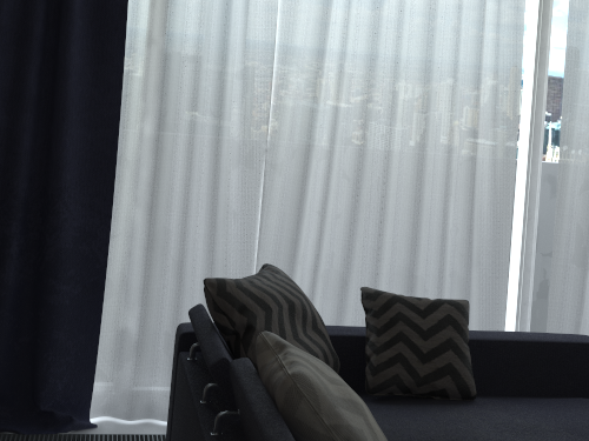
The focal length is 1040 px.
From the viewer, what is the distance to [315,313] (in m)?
3.62

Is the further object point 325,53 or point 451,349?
point 325,53

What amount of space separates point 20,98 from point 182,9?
2.37ft

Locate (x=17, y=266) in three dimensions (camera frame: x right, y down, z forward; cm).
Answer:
(-106, 17, 418)

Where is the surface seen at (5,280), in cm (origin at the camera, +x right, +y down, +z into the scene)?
(-110, 22, 416)

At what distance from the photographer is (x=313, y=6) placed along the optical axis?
4341 millimetres

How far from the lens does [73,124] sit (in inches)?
163

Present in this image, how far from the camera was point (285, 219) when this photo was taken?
4410 millimetres

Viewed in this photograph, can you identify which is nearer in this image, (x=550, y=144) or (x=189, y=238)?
(x=189, y=238)

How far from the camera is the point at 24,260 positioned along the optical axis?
4215 millimetres

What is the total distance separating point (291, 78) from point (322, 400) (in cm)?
221

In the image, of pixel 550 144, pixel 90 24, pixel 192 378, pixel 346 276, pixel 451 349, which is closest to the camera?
pixel 192 378

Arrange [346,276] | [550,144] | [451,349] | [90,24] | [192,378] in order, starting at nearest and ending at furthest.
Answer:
[192,378], [451,349], [90,24], [346,276], [550,144]

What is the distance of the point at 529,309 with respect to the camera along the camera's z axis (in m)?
4.71

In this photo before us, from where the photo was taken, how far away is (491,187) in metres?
4.53

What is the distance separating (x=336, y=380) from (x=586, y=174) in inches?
94.7

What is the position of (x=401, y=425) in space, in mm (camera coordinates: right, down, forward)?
(332, 626, 3310)

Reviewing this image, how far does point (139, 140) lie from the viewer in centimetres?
430

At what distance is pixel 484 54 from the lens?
4.50 metres

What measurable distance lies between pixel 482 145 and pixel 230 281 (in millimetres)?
1666

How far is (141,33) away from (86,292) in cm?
105

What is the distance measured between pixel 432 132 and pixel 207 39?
105 cm

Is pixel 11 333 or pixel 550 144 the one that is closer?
pixel 11 333
